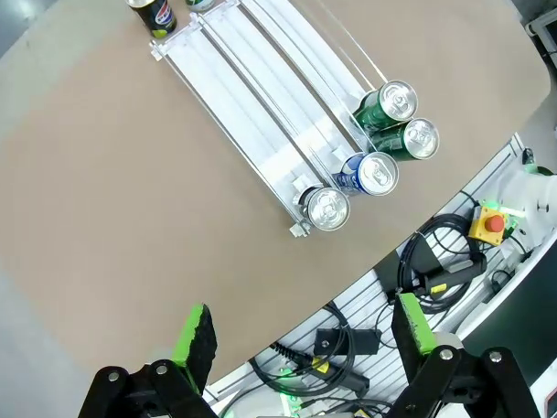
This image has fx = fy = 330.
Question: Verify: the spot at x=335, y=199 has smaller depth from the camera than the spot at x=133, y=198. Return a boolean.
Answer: true

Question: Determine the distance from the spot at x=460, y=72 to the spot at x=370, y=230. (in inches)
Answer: ~13.6 in

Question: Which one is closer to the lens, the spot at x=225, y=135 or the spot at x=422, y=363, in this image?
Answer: The spot at x=422, y=363, by the look of it.

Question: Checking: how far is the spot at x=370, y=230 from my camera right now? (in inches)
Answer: It's about 20.8 in away.

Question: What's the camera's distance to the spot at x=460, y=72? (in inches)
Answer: The camera is 20.4 in from the spot at x=460, y=72.

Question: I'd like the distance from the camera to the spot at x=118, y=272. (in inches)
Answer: Maybe 19.6 in.

